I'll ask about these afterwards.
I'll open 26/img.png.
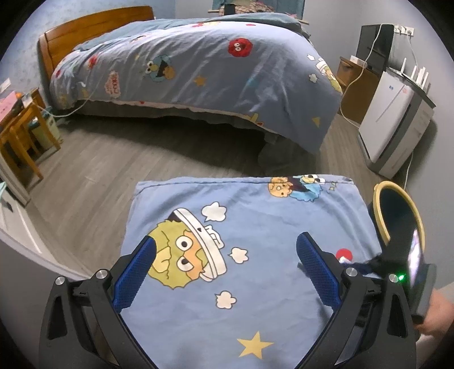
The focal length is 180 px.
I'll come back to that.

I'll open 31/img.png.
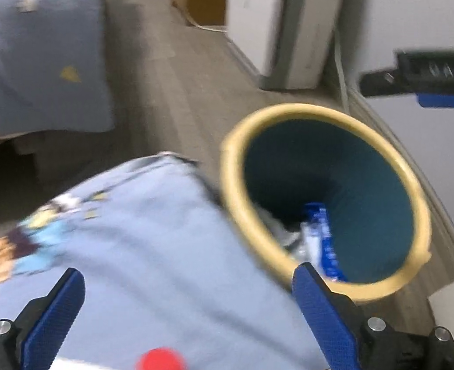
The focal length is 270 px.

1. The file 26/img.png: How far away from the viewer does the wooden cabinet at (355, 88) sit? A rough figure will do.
~93 cm
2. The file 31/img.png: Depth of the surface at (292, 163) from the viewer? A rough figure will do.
~40 cm
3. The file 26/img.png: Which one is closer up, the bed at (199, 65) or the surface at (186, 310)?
the surface at (186, 310)
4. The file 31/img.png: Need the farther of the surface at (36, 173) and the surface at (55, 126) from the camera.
the surface at (36, 173)
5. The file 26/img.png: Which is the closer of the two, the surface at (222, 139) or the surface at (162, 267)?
the surface at (162, 267)
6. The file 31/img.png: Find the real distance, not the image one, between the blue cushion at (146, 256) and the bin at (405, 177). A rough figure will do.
~33 cm
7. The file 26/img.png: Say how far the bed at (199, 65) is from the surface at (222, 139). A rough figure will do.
~38 cm
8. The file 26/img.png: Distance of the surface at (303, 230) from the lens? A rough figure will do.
~30 cm
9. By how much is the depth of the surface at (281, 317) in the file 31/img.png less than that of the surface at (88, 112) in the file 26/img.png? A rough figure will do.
68 cm
